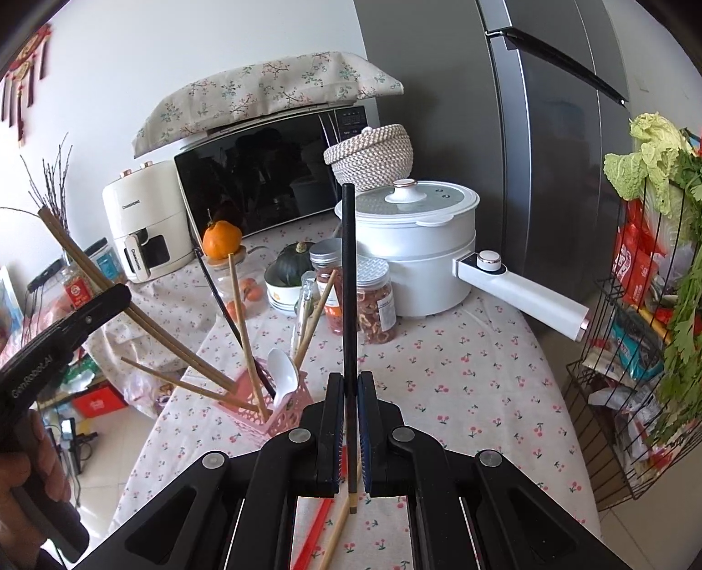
The pink basket @ (282, 421) nearer to the lens than the point at (262, 235)?
yes
Depth reading at the black chopstick @ (348, 271)?
That's 10.7cm.
Report the depth value at the loose wooden chopstick @ (338, 530).
Estimated at 19.1cm.
From where the camera stands, is the white pot @ (418, 248) or the white spoon @ (281, 369) closer?
The white spoon is nearer.
Work out how far the red spoon handle @ (309, 538) is from the camera's viewpoint.
18.8cm.
